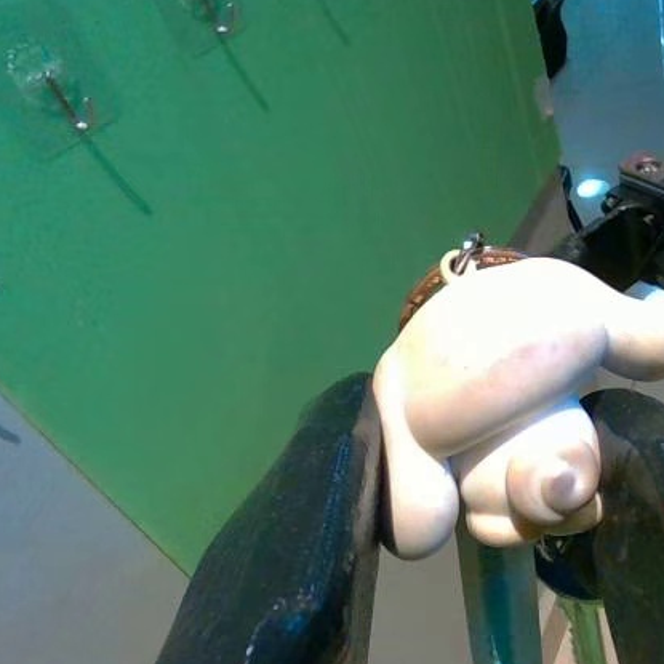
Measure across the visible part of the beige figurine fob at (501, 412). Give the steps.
Real size ≈ 3.3 cm
Opposite edges: (384, 355), (599, 460)
Size in pixels = √((599 - 384)² + (460 - 355)²) = 239 px
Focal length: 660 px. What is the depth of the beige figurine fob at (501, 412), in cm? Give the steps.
Distance from the camera = focal length × real size / size in pixels = 660 × 3.3 / 239 = 9.1 cm
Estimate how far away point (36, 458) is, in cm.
30.3
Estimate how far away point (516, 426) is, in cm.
8.7
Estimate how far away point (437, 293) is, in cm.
9.5
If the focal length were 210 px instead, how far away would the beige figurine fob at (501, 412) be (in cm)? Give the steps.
Distance from the camera = focal length × real size / size in pixels = 210 × 3.3 / 239 = 2.9 cm
